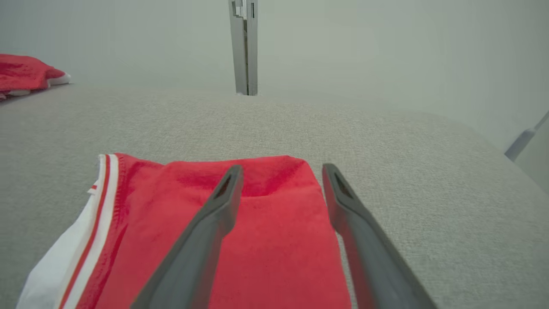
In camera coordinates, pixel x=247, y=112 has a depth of 36.0 cm.
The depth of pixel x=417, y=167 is 27.6 cm.
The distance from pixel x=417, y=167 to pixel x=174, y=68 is 74.8 cm.
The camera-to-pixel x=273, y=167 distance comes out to 21.0 cm.
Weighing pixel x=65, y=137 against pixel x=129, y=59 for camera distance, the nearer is pixel x=65, y=137.
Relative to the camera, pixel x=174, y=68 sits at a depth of 71.1 cm.
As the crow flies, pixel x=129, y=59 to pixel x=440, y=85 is 101.6 cm.
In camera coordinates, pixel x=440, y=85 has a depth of 64.3 cm.
